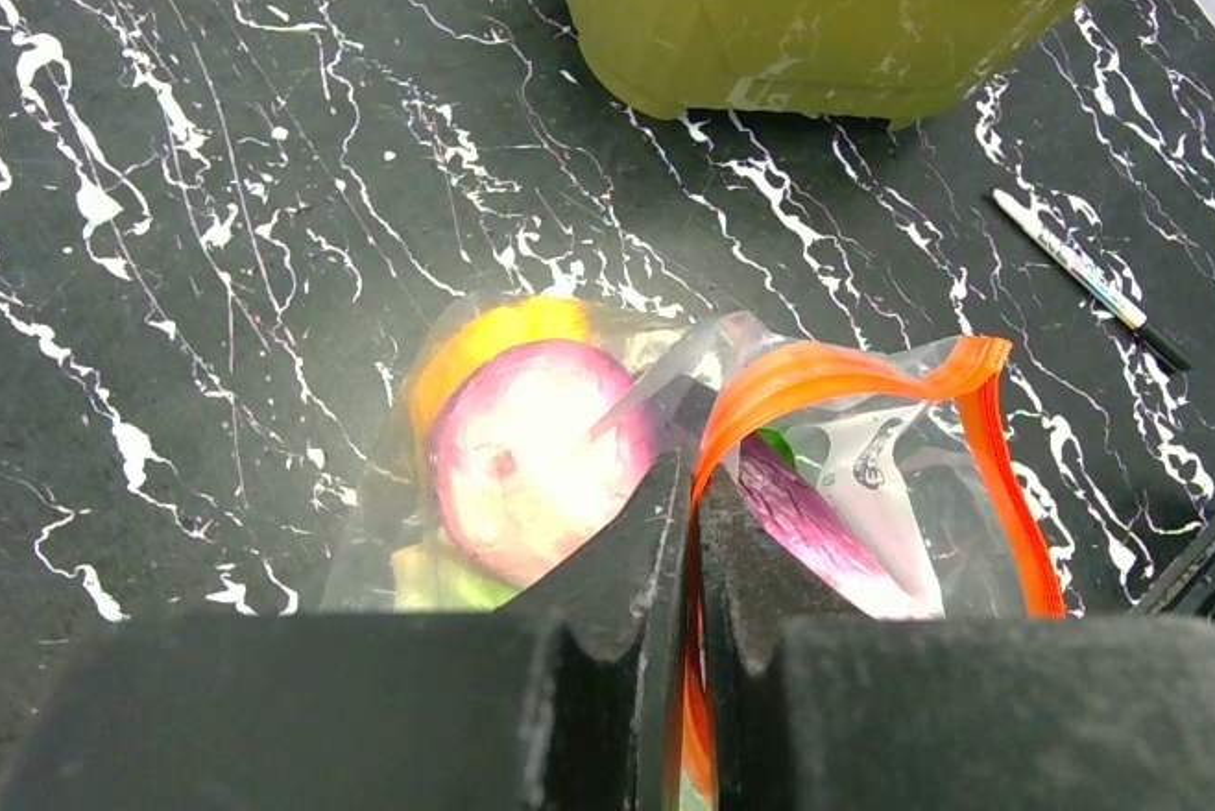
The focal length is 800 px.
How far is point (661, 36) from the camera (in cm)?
35.2
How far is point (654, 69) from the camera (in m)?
0.379
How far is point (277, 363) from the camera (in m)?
0.344
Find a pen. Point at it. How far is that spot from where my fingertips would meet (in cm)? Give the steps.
Where the fingertips would meet: pixel (693, 476), depth ≈ 14.9 cm
Pen: pixel (1025, 218), depth ≈ 47.9 cm
Forward = object depth - fingertip depth = 47.9 - 14.9 = 33.0 cm
Right of the fingertips ≈ 19.5 cm
Down from the fingertips ≈ -11.3 cm
Total distance = √(forward² + right² + down²) = √(33.0² + 19.5² + (-11.3)²) = 40.0 cm
